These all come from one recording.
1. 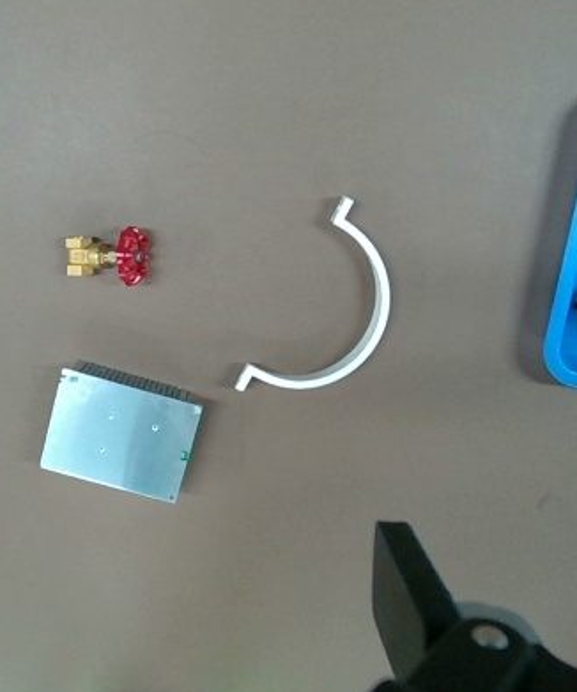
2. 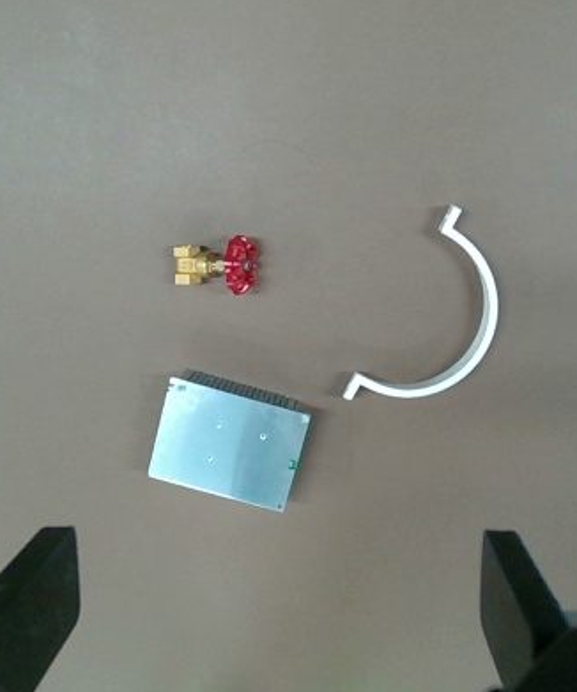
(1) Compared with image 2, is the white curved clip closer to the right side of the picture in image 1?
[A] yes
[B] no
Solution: B
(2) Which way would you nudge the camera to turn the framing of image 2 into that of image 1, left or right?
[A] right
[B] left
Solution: A
